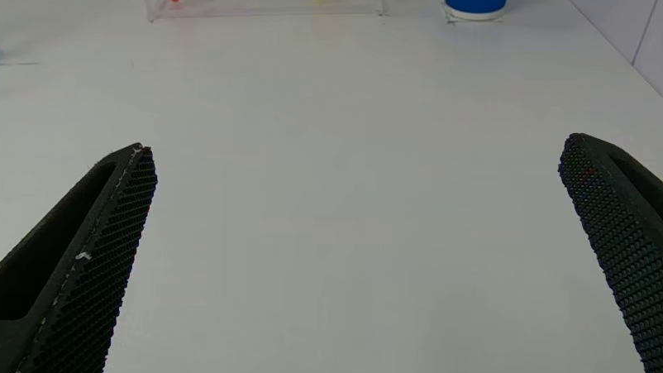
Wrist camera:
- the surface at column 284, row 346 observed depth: 24.4 cm.
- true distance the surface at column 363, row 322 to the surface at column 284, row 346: 3.8 cm.
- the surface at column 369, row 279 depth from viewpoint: 27.4 cm.
